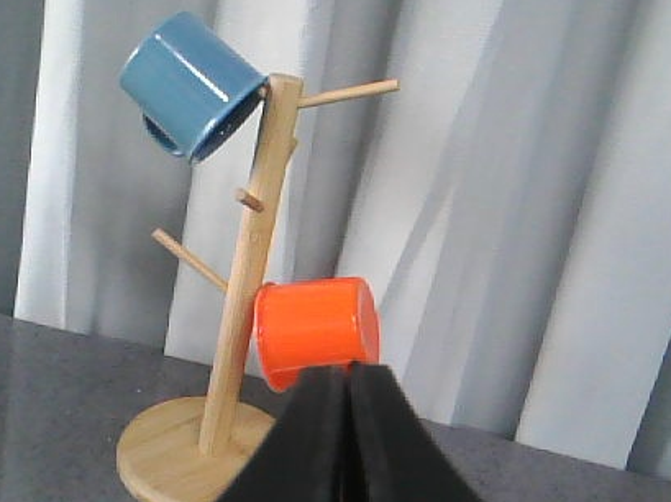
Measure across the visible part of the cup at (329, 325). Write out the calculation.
Real size: about 8.2 cm
Edges: (258, 341), (376, 315)
Size in the image = sqrt((376 - 258)^2 + (341 - 315)^2) = 121 px
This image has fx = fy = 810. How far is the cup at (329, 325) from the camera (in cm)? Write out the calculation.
Distance from the camera = focal length * real size / size in the image = 810 * 8.2 / 121 = 54.9 cm
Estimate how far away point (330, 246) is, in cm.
69.7
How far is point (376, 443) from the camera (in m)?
0.088
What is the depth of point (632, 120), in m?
0.593
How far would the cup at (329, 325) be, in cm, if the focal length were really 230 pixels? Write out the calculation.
Distance from the camera = focal length * real size / size in the image = 230 * 8.2 / 121 = 15.6 cm
